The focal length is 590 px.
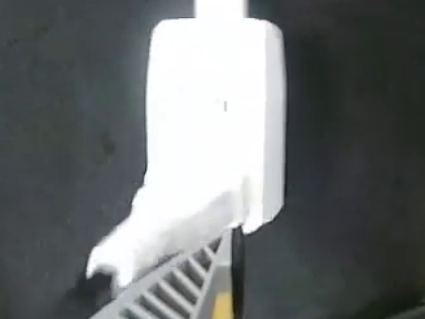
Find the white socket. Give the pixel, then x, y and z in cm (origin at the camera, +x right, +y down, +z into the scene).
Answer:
(219, 124), at (0.2, -0.8, 13.7)

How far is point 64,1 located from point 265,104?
6.6 centimetres

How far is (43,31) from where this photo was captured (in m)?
0.17

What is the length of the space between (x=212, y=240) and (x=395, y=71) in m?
0.07

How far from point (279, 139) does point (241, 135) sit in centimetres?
1.2

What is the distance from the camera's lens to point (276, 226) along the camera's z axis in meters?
0.16

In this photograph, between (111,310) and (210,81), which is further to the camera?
(210,81)

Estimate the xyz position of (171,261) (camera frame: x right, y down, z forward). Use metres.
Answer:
(-0.008, 0.020, 0.114)

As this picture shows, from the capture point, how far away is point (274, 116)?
0.14 metres

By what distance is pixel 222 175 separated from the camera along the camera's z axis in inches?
5.38

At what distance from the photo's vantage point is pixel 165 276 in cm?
11.0

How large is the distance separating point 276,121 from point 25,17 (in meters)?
0.08

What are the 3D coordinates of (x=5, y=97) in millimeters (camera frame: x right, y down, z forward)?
(-57, -17, 170)

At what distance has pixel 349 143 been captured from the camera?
155 millimetres

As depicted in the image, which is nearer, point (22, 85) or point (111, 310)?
point (111, 310)

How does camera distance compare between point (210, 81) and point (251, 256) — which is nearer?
point (210, 81)

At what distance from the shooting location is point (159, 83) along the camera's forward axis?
0.14 m

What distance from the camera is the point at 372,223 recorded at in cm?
15.6
